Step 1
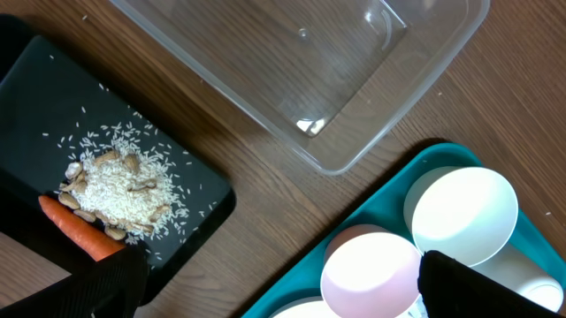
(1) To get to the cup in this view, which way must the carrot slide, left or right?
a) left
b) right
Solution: b) right
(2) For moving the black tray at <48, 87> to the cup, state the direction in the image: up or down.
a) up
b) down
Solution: b) down
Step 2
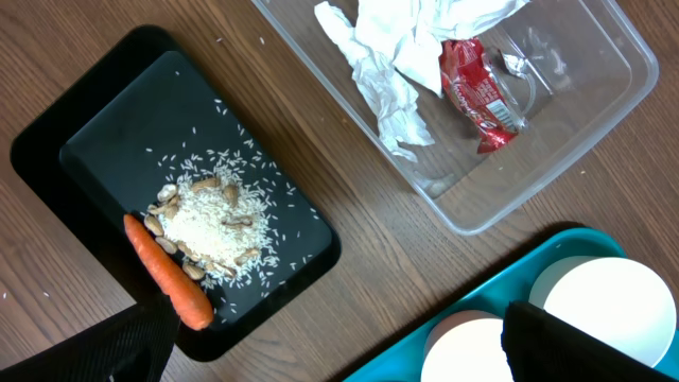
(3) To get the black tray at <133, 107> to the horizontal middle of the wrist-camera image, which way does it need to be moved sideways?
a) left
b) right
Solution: b) right
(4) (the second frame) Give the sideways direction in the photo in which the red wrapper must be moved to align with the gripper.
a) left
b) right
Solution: a) left
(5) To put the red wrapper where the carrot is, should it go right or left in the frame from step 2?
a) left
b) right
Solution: a) left
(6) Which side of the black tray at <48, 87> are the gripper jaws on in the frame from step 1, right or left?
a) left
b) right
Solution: b) right
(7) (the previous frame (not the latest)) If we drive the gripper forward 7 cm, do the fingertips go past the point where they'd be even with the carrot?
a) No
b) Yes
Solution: a) No
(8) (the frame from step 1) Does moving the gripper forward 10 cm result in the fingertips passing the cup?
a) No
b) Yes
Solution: a) No
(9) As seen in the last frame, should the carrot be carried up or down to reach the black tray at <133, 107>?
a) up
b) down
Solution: a) up
